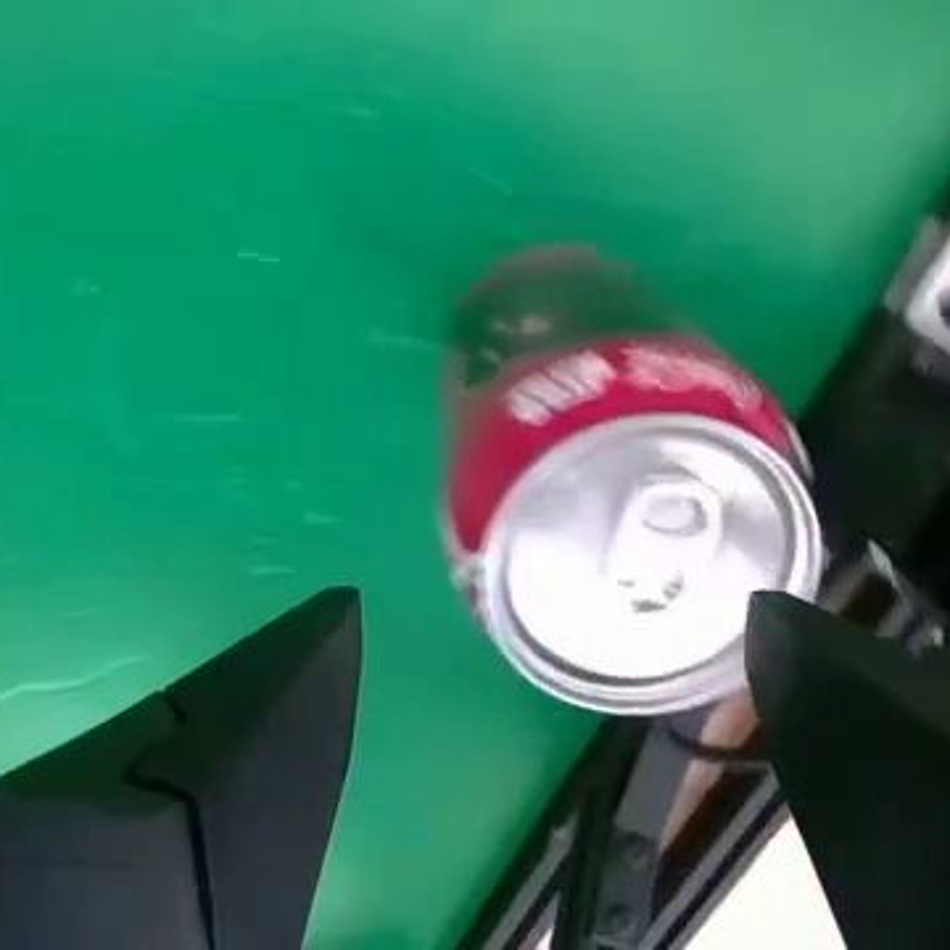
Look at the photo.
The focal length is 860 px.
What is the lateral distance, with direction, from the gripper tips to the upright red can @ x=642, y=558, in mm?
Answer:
13 millimetres to the right
